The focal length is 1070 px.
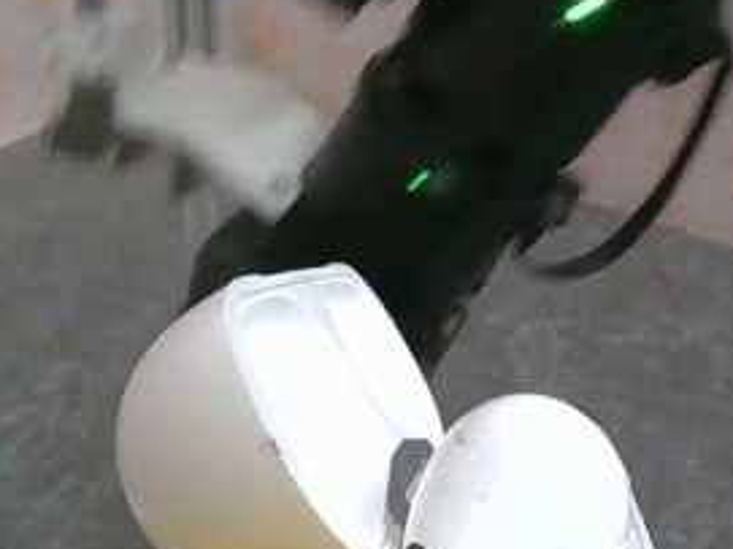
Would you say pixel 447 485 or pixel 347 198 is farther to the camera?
pixel 347 198

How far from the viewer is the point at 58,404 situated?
52.8cm

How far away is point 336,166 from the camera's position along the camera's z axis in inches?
10.75

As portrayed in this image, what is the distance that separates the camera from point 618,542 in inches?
2.70

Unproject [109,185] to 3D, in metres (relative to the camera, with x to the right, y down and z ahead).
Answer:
(-0.166, -0.058, 0.722)

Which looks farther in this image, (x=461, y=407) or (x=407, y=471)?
(x=461, y=407)

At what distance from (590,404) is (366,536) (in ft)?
1.608

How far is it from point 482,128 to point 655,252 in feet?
1.496

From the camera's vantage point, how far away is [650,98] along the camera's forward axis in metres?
0.734

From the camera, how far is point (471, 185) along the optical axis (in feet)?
0.845

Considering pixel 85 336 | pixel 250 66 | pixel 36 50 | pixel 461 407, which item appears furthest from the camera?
pixel 250 66

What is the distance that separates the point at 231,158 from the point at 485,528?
0.737 feet

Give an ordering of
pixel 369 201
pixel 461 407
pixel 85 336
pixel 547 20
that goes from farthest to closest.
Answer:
pixel 85 336, pixel 461 407, pixel 369 201, pixel 547 20

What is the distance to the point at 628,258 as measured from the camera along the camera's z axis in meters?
0.667

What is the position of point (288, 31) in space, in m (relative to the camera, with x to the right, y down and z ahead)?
(-0.062, -0.198, 0.881)

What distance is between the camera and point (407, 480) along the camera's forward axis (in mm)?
79

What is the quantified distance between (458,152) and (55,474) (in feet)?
0.996

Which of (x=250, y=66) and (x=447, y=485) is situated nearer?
(x=447, y=485)

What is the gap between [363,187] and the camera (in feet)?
0.874

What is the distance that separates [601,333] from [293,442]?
0.550m

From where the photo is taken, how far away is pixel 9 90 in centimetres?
79.0

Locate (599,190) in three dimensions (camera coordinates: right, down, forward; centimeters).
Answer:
(17.5, -6.3, 78.5)

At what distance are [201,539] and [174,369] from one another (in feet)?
0.034
